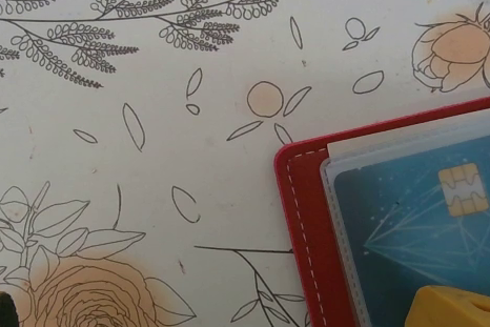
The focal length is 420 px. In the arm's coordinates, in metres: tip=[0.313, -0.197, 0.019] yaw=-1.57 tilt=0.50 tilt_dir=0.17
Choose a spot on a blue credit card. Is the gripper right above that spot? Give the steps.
Blue credit card: at (451, 215)
Spot straight below the gripper: (218, 294)
Gap right in the image ≈ 0.056 m
Gap up in the image ≈ 0.020 m
Image right, in the arm's axes = (cos(yaw), sin(yaw)) = (cos(-1.57), sin(-1.57)) = (0.001, -1.000)
Image up, in the arm's axes = (-sin(yaw), cos(yaw)) = (1.000, 0.001)
Move = gap right × image right + gap up × image up = 0.056 × (0.001, -1.000) + 0.020 × (1.000, 0.001) = (0.020, -0.056) m
Target = tip + move = (0.313, -0.197) + (0.020, -0.056) = (0.333, -0.253) m
Length of the move = √(0.020² + (-0.056)²) = 0.059 m
Lined up (within 0.02 m)? 0.059 ≥ 0.02, so no
